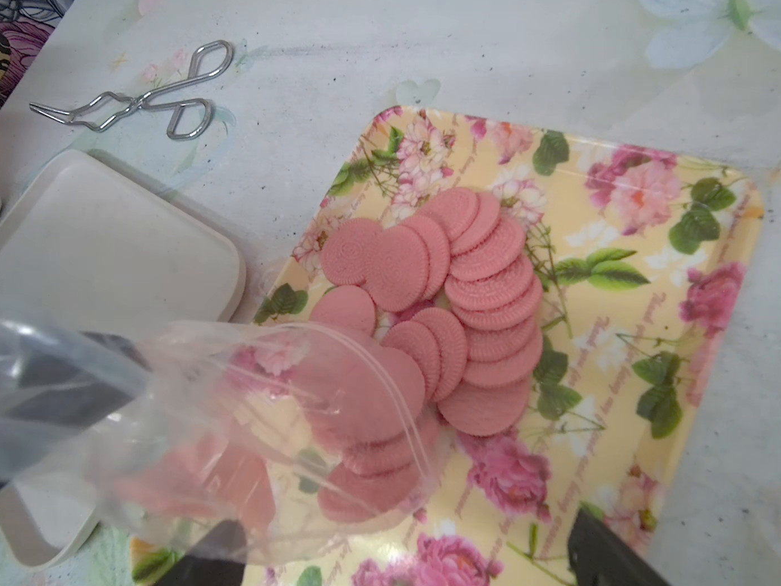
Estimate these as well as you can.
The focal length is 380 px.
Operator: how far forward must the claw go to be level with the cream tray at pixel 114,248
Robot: About 0.241 meters
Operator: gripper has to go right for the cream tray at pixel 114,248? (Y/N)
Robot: N
